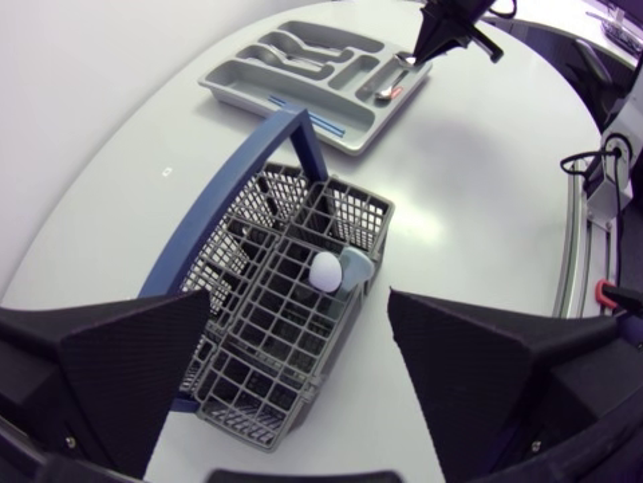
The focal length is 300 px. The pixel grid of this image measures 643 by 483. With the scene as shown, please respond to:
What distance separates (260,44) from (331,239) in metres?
0.507

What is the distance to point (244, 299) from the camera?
0.734 feet

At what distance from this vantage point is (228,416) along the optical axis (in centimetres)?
18.8

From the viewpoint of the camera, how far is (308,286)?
0.223 meters

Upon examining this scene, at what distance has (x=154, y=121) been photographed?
543mm

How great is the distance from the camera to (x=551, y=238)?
33.0 cm

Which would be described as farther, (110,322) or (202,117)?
(202,117)

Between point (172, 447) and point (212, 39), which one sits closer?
point (172, 447)

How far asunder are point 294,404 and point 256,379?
0.114ft

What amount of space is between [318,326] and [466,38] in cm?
37.1

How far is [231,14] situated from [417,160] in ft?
2.395

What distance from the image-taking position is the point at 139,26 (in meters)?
0.474

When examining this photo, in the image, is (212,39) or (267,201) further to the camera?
(212,39)

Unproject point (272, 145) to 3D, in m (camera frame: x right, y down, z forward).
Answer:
(-0.028, -0.055, 0.168)

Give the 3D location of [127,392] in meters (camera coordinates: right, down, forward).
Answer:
(-0.044, 0.036, 0.054)

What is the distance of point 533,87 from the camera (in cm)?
46.0

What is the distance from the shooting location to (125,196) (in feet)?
1.495

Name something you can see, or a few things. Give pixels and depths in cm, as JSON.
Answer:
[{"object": "basket", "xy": [269, 376], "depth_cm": 19.7}]
